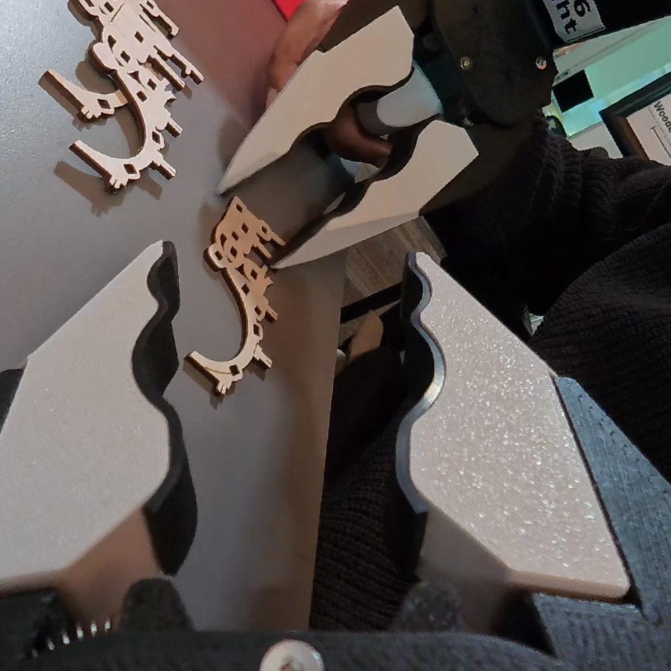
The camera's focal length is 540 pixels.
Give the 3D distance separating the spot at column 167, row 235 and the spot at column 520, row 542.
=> 5.6 inches.
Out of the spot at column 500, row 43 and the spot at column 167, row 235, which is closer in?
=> The spot at column 167, row 235.
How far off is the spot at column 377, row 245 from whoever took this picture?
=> 64.1 inches.
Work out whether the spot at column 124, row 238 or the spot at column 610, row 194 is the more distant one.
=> The spot at column 610, row 194.
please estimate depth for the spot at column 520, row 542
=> 2.7 inches.
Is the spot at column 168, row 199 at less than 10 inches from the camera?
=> Yes.
